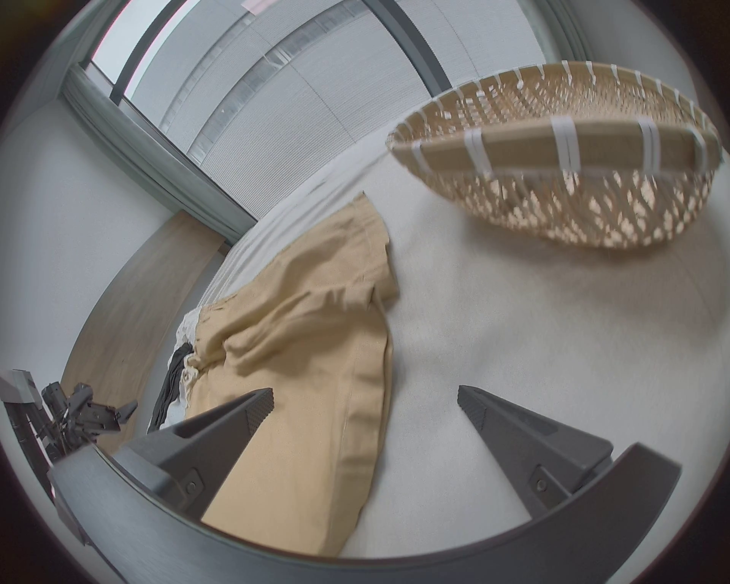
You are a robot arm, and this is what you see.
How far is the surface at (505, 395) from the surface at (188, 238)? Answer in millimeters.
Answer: 1502mm.
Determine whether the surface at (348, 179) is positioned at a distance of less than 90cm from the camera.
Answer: Yep.
